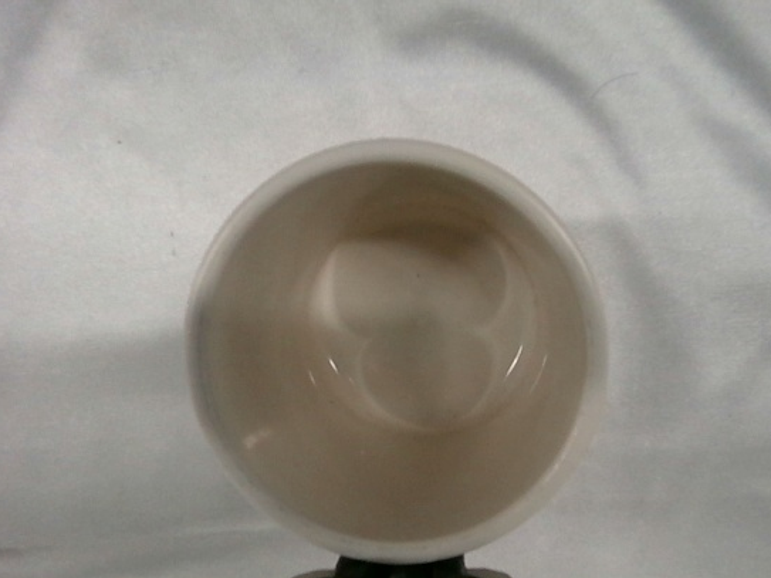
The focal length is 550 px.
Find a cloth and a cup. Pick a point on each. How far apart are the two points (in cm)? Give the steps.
Cloth: at (706, 142), depth ≈ 22.3 cm
Cup: at (398, 348), depth ≈ 19.5 cm
Offset in the image plane ≈ 15.0 cm
Depth offset = 22.3 - 19.5 = 2.8 cm
Total distance = √(offset in the image plane² + depth offset²) = √(15.0² + 2.8²) = 15.3 cm
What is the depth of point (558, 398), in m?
0.176
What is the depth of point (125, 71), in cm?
23.9
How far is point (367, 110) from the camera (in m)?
0.232
